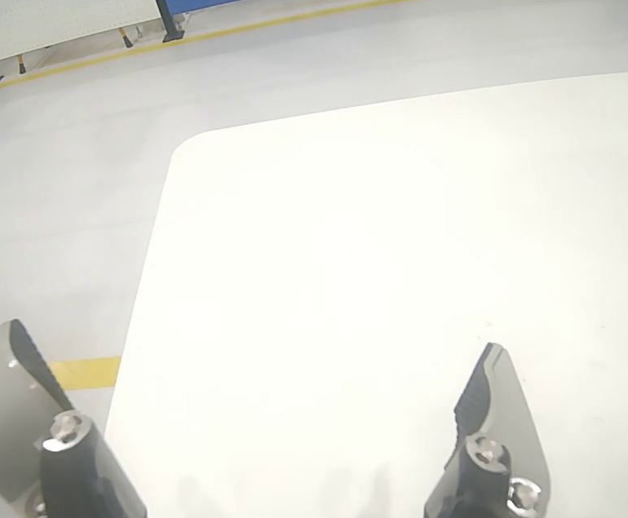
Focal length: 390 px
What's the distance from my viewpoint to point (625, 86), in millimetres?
526 millimetres
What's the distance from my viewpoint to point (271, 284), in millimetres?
360 millimetres
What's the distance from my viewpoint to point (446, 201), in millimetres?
412 millimetres
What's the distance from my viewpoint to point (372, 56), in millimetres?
2255 millimetres
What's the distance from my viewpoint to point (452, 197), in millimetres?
416 millimetres
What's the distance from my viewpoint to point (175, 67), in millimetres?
2575 millimetres
